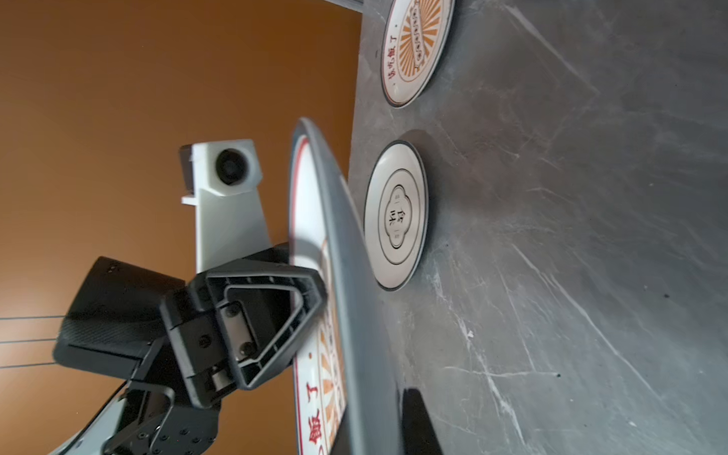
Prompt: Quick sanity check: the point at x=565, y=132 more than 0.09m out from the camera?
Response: Yep.

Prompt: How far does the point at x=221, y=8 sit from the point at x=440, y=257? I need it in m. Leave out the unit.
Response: 0.588

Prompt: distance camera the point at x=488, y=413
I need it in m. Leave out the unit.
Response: 0.280

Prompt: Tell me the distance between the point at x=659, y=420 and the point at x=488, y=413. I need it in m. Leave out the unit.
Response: 0.133

